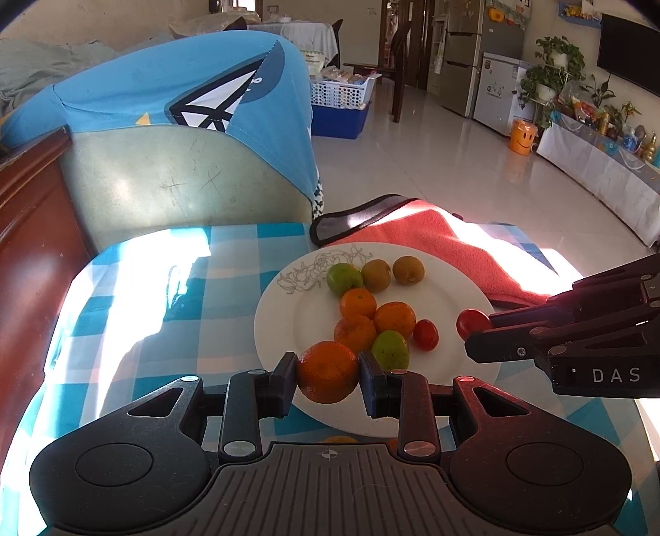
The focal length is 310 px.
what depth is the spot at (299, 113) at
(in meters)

approx. 0.296 meters

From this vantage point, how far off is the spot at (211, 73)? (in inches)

approx. 9.4 inches

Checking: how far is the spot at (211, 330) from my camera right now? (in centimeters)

approx. 24.9 centimeters

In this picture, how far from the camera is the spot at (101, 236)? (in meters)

approx. 0.326 meters

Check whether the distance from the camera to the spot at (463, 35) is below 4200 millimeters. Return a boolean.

true

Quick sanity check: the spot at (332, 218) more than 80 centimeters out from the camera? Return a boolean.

false

